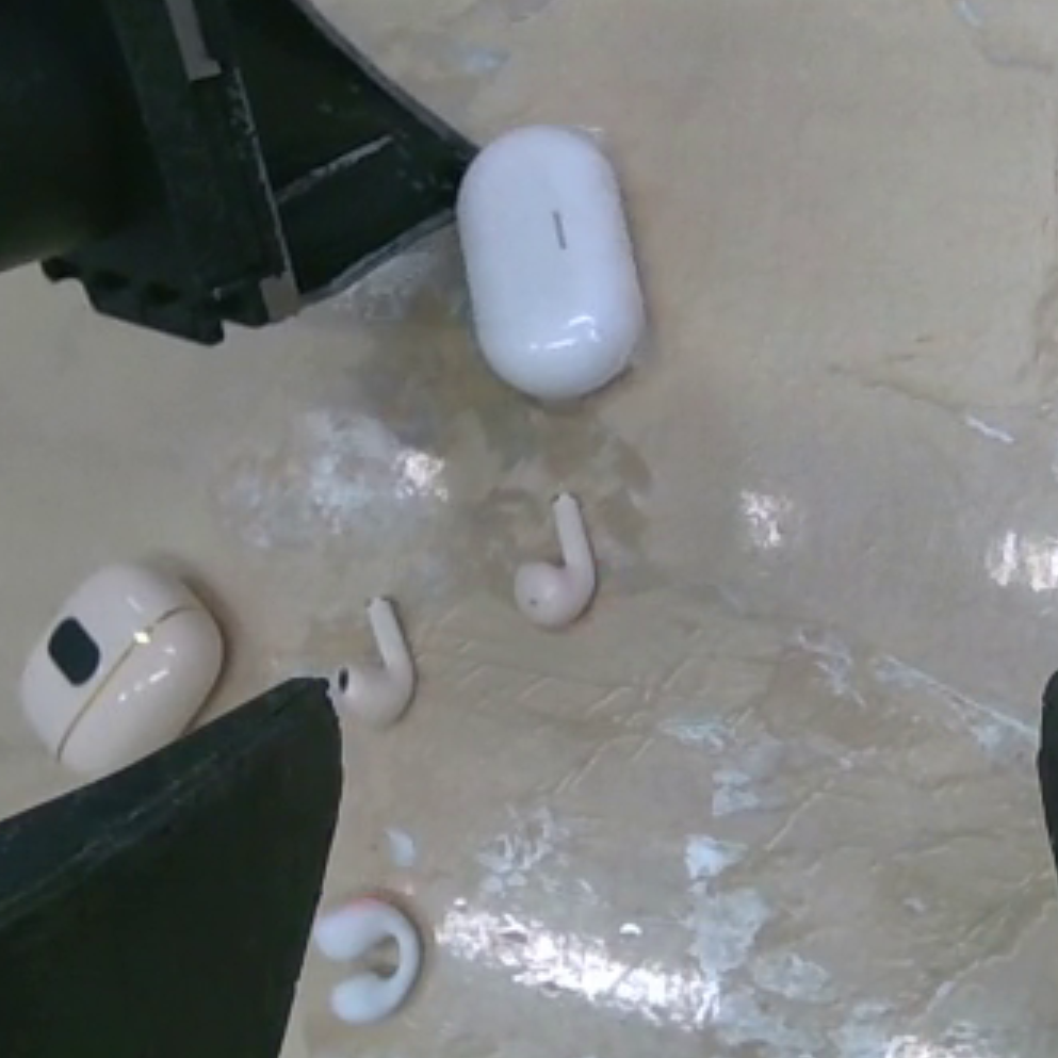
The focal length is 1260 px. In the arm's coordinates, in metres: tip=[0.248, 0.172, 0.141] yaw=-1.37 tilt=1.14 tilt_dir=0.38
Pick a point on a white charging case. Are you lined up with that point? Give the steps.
White charging case: pixel (129, 660)
Spot straight below the gripper: (898, 766)
Offset right in the picture ≈ -0.182 m
Offset up in the picture ≈ 0.027 m
Picture right, in the arm's axes = (cos(yaw), sin(yaw)) = (cos(-1.37), sin(-1.37)) = (0.199, -0.980)
Picture up, in the arm's axes = (-sin(yaw), cos(yaw)) = (0.980, 0.199)
Move = offset right · picture right + offset up · picture up = -0.182 · (0.199, -0.980) + 0.027 · (0.980, 0.199) = (-0.010, 0.184) m
Target = tip + move = (0.248, 0.172) + (-0.010, 0.184) = (0.238, 0.356) m
Length of the move = √((-0.010)² + 0.184²) = 0.184 m
Lined up (within 0.02 m)? 0.184 ≥ 0.02, so no
